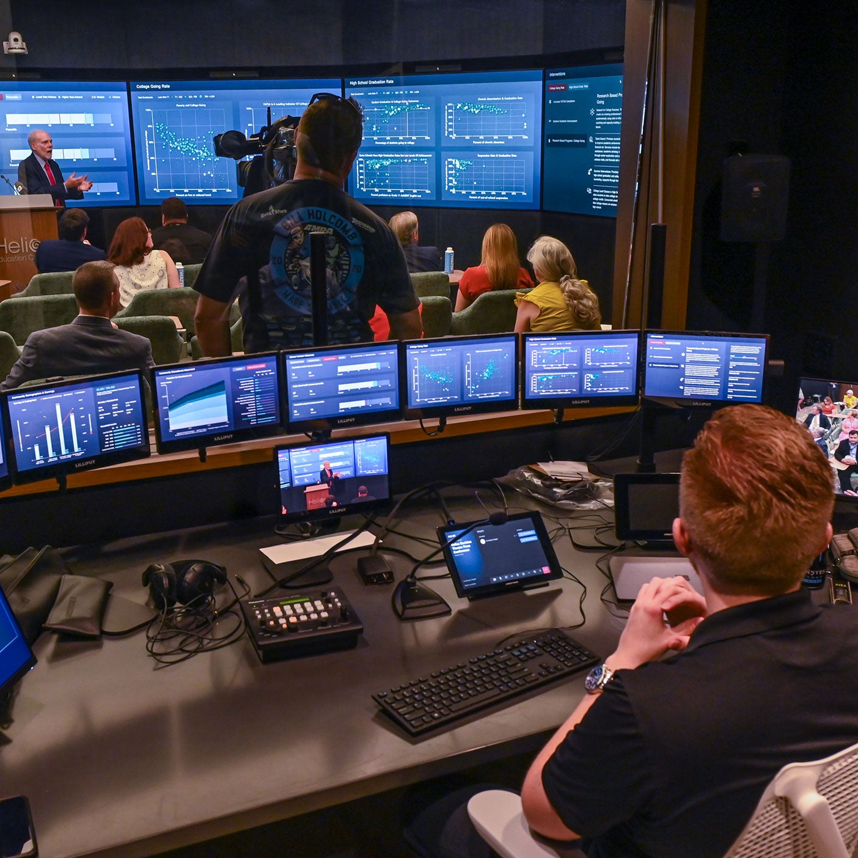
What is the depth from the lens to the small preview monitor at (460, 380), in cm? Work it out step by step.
Edge pixels: (404, 374), (517, 374)
True size parallel to the image plane ≈ 34.7 cm
Apparent size = 517 - 404 = 113 px
Focal length ≈ 980 px
Depth = focal length * true size / apparent size = 980 * 34.7 / 113 = 300.9 cm
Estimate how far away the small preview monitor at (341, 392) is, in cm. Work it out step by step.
Edge pixels: (280, 386), (400, 386)
True size parallel to the image plane ≈ 35.0 cm
Apparent size = 400 - 280 = 120 px
Depth = focal length * true size / apparent size = 980 * 35.0 / 120 = 285.8 cm
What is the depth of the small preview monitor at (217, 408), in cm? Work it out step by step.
Edge pixels: (154, 411), (279, 397)
True size parallel to the image plane ≈ 34.8 cm
Apparent size = sqrt((279 - 154)^2 + (411 - 397)^2) = 126 px
Depth = focal length * true size / apparent size = 980 * 34.8 / 126 = 270.7 cm
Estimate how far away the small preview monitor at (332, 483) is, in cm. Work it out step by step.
Edge pixels: (277, 485), (388, 471)
True size parallel to the image plane ≈ 30.8 cm
Apparent size = sqrt((388 - 277)^2 + (485 - 471)^2) = 112 px
Depth = focal length * true size / apparent size = 980 * 30.8 / 112 = 269.5 cm
